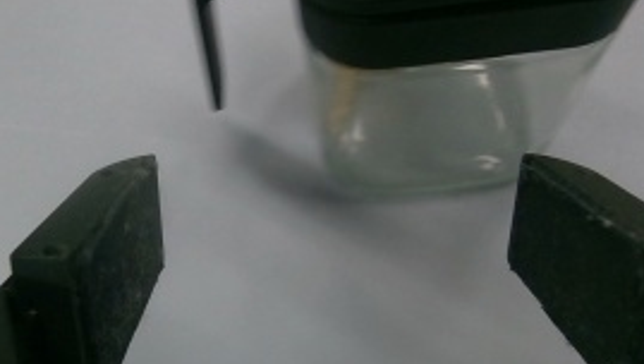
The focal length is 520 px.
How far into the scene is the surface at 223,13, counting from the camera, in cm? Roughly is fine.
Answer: About 22 centimeters
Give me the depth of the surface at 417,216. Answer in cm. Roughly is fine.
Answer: About 17 centimeters
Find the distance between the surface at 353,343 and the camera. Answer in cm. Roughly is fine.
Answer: About 15 centimeters
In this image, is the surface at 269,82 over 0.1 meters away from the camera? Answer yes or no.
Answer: Yes
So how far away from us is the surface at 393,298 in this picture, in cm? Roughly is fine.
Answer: About 15 centimeters
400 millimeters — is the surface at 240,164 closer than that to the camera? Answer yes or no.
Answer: Yes
